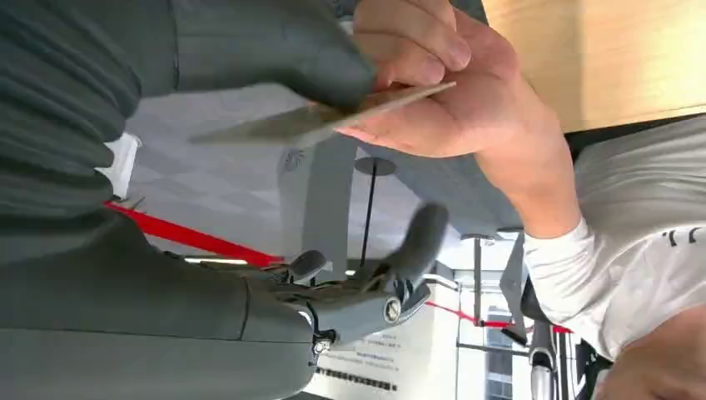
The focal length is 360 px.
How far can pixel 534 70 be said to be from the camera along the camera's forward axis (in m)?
0.370

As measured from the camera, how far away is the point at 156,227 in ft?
3.477

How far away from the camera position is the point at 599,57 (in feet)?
1.133

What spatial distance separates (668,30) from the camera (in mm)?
309

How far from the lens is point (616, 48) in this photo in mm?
332

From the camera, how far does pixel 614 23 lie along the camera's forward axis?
12.09 inches

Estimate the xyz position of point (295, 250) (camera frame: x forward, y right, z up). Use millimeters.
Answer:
(1144, -183, -152)

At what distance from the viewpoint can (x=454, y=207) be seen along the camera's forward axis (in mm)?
3242

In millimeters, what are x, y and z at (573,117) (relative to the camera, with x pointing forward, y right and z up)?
(437, 269, 105)

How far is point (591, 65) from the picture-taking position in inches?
13.99

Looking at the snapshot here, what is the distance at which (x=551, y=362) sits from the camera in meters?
1.584

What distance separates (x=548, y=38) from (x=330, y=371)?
6822 millimetres

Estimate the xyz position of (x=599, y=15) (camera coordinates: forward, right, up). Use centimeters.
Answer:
(30.2, 20.8, 15.9)
